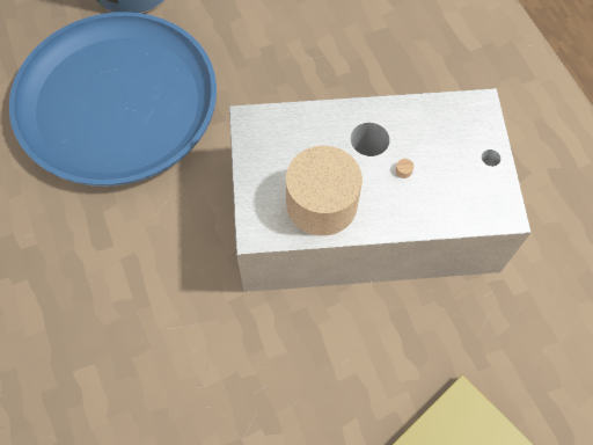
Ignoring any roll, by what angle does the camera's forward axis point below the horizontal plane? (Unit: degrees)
66 degrees

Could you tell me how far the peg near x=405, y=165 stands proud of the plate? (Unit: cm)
0.7 centimetres

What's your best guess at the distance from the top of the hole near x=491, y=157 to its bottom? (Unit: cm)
1.4 centimetres

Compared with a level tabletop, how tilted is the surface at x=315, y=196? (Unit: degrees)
0 degrees

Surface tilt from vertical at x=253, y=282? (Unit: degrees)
0 degrees

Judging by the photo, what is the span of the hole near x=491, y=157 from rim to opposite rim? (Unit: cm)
1.3 centimetres

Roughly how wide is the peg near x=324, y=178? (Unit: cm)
4.7 centimetres

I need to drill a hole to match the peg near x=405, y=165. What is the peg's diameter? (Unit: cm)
1.2 centimetres

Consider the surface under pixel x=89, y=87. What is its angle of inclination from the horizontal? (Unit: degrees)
0 degrees

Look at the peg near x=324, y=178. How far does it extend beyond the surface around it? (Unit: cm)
3.5 centimetres

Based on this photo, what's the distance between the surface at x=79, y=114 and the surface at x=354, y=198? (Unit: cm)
27.0 centimetres

